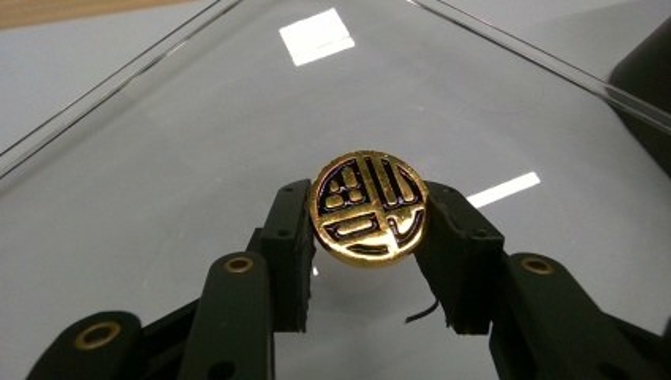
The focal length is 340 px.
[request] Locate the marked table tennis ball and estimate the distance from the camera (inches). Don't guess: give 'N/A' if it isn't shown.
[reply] N/A
[request] Camera distance of the point at (390, 315)?
[reply] about 5.1 inches
[request] Checking: how far is the point at (174, 43) from my camera right now?
[reply] about 7.0 inches
